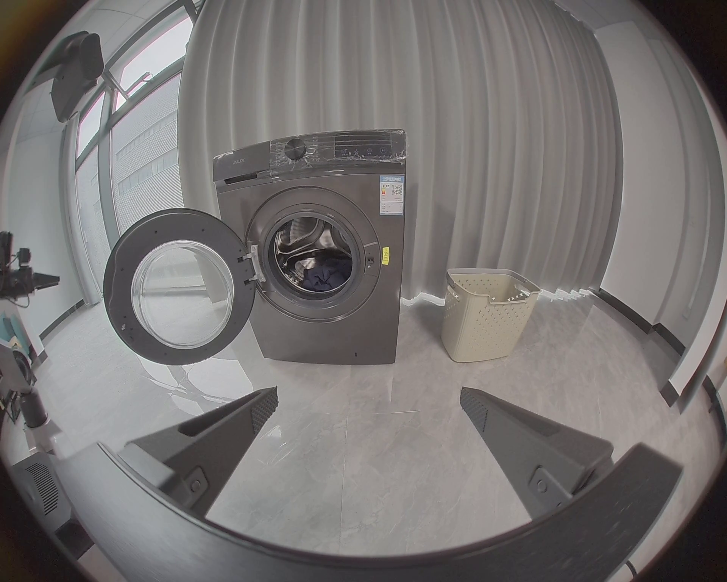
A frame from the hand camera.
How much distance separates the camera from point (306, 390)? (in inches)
Roughly 27.2in

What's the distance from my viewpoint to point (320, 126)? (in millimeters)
Roughly 830mm

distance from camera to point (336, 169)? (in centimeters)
Roughly 47.1cm

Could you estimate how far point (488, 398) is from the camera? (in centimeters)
Roughly 7.9cm

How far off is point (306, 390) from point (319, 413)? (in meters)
Roughly 0.114m

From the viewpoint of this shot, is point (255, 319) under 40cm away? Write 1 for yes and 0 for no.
0

